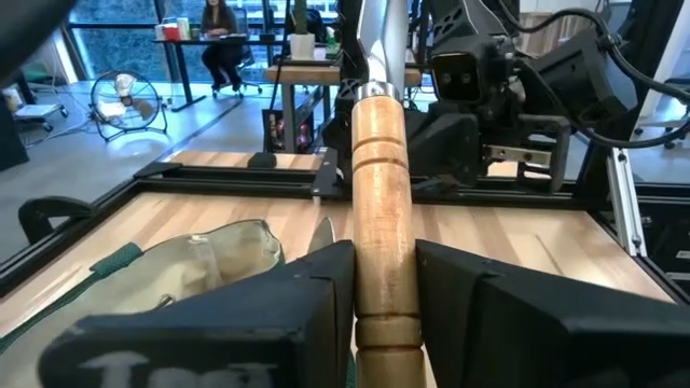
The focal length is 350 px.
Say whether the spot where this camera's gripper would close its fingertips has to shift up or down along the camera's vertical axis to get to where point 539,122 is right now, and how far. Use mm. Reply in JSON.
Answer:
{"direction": "up", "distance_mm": 73}

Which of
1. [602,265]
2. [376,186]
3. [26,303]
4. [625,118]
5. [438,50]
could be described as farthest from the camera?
[625,118]

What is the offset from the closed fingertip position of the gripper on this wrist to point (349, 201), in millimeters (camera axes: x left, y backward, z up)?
(6, -447, 14)

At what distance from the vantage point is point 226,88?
14.646ft

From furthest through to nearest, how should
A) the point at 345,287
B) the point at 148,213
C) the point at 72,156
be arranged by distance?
the point at 72,156 → the point at 148,213 → the point at 345,287

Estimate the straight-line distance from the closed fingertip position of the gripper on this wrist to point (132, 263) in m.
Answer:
0.17

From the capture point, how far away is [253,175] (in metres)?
0.61

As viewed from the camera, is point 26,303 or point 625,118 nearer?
point 26,303

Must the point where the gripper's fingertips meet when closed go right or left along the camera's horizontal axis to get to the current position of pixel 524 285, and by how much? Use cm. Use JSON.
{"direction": "right", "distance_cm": 1.8}

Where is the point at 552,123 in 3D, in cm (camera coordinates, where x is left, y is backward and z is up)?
(-14.2, -23.9, 5.1)

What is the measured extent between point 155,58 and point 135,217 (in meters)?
4.65

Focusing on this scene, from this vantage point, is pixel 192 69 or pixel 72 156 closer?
pixel 72 156

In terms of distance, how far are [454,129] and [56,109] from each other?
459.7 centimetres

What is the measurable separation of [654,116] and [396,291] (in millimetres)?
4391

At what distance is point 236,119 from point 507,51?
384.7cm

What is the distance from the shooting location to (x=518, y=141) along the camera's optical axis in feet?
0.85

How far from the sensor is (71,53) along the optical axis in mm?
4469

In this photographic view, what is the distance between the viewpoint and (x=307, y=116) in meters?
2.32

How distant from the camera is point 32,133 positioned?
3378 mm

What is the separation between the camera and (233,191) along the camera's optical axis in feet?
1.90

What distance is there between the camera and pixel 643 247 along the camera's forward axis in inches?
17.15

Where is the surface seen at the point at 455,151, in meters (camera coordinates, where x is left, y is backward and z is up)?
(-0.084, -0.271, 0.036)

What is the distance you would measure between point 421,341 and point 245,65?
4651mm

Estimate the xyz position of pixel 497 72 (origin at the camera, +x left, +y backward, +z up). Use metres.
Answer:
(-0.118, -0.272, 0.098)

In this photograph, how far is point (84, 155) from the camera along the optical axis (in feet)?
9.71

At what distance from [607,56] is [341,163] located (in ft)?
1.16
